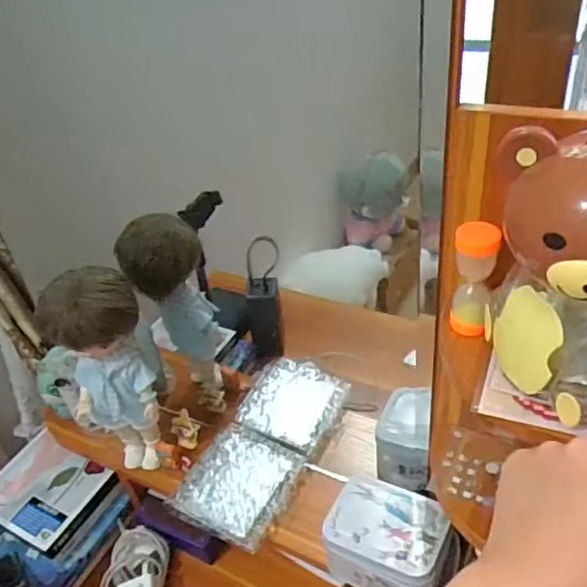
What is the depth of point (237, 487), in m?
0.615
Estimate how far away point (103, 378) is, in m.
0.578
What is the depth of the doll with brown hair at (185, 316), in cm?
67.6
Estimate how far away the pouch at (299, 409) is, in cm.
70.7
